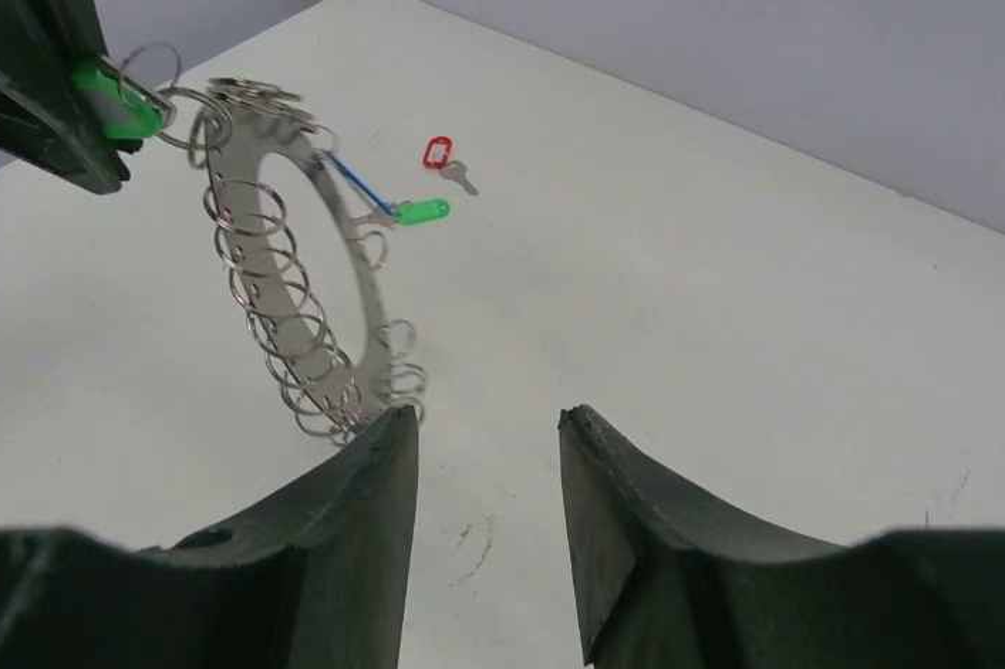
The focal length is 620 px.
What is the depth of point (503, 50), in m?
0.692
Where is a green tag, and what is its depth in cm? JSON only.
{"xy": [131, 117], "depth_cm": 15.8}
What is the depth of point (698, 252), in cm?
50.2
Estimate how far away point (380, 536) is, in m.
0.098
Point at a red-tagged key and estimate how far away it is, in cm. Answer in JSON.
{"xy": [437, 155], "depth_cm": 58.2}
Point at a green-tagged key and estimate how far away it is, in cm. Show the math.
Pixel: (420, 212)
Edges: (395, 216), (450, 206)
Size in pixels = sqrt((450 - 395)**2 + (216 - 206)**2) = 56 px
Physical size ~ 4.8 cm
Depth = focal length * physical size / size in pixels = 620 * 4.8 / 56 = 53.1 cm
